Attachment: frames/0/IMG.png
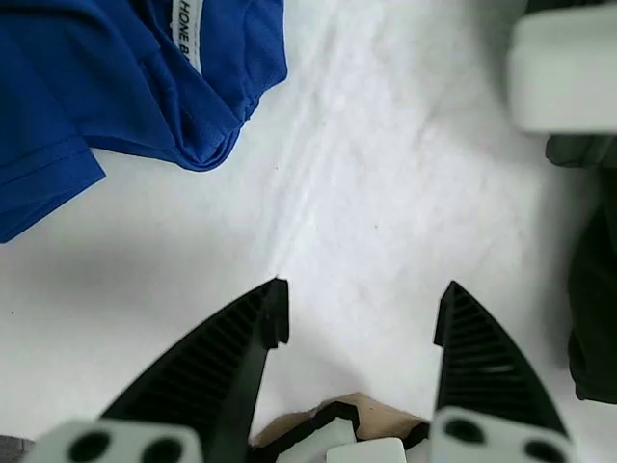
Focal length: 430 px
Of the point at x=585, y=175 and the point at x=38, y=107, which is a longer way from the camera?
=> The point at x=585, y=175.
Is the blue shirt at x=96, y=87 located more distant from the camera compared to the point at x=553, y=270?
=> No.
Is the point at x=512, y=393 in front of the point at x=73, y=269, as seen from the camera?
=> Yes.
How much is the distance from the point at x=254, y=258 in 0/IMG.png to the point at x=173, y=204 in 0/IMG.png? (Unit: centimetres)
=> About 4.6 centimeters.
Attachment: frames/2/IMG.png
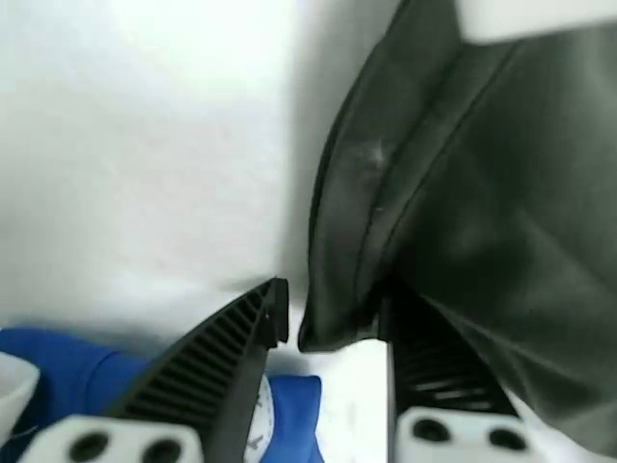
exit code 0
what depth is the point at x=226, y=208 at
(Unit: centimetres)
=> About 11.9 centimeters.
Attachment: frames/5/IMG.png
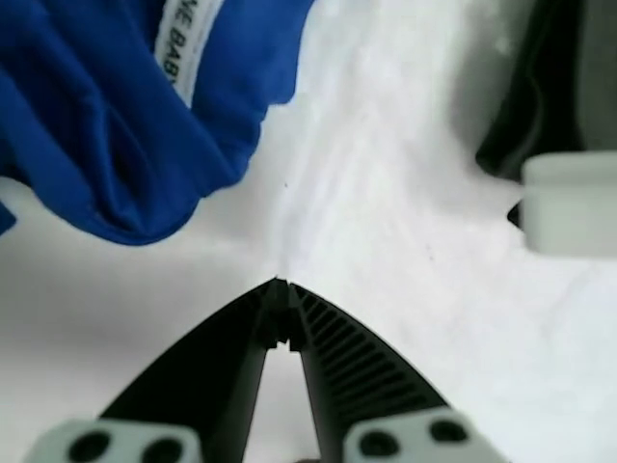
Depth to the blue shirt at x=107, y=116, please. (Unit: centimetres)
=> About 8.8 centimeters.
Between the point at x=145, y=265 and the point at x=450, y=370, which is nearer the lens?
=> The point at x=145, y=265.
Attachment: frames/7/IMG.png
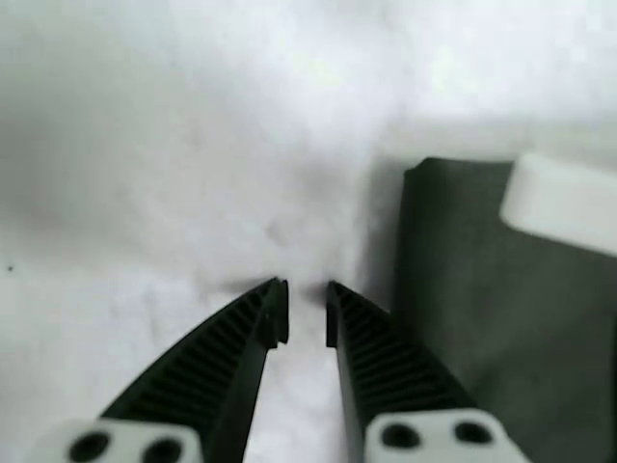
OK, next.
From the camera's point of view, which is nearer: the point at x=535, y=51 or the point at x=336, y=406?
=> The point at x=535, y=51.
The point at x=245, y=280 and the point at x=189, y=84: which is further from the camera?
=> The point at x=245, y=280.
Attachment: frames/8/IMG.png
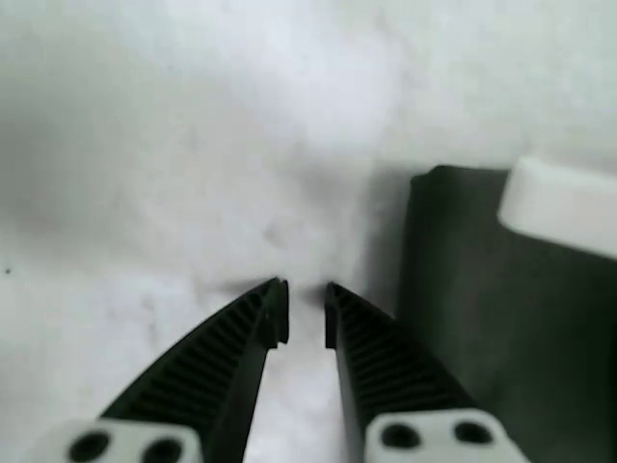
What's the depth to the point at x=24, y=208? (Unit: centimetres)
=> About 11.2 centimeters.
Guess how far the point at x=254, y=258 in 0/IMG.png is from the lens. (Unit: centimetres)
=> About 21.3 centimeters.
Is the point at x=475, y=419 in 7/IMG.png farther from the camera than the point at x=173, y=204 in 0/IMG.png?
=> No.
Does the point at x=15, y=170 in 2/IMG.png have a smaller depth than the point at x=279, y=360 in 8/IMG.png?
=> Yes.
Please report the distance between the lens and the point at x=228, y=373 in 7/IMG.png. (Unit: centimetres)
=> About 9.3 centimeters.
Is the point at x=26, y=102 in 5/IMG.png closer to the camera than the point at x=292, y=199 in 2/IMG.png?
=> Yes.
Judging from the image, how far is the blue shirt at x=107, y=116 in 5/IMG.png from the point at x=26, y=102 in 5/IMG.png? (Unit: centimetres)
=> About 1.5 centimeters.
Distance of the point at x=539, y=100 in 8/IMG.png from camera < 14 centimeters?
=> Yes.
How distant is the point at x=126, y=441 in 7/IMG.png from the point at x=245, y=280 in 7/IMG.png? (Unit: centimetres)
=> About 5.9 centimeters.
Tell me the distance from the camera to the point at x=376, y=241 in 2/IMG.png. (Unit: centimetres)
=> About 11.9 centimeters.
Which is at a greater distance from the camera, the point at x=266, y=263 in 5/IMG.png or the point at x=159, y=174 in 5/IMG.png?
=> The point at x=266, y=263 in 5/IMG.png.
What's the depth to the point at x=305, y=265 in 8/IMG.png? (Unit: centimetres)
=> About 12.5 centimeters.
